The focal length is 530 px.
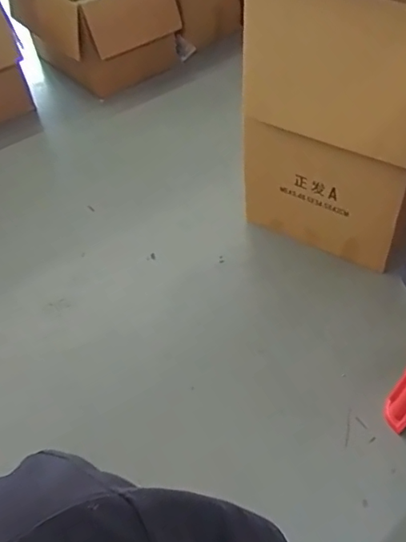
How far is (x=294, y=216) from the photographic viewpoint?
1554mm

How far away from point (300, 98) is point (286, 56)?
0.466ft

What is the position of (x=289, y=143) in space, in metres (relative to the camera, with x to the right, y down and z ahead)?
(0.226, -0.330, 1.351)

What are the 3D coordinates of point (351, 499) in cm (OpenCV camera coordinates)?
(32.1, 49.1, 111.3)

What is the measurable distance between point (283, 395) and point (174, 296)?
0.52m

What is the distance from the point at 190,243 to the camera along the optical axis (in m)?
1.65

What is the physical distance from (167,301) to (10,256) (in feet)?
1.80

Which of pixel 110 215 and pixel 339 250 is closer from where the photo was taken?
pixel 339 250

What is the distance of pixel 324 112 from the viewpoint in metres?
1.49

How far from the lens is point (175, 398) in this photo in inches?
51.65

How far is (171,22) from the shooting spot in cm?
206.3

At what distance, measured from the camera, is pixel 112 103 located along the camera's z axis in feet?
7.10

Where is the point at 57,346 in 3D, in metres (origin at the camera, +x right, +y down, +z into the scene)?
(-0.395, 0.210, 1.552)

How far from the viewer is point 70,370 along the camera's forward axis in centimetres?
154.1

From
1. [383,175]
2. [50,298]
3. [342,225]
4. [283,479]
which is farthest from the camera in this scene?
[50,298]

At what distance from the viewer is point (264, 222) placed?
5.322 ft

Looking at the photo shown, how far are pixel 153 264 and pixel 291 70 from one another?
0.68 meters

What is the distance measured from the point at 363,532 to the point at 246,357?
20.63 inches

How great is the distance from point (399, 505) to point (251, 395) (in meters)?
0.41

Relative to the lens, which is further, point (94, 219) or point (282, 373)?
point (94, 219)

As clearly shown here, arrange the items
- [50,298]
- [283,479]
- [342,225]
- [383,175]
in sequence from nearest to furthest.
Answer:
[283,479]
[383,175]
[342,225]
[50,298]

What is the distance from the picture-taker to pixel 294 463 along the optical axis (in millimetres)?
1138

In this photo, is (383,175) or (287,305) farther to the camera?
(287,305)
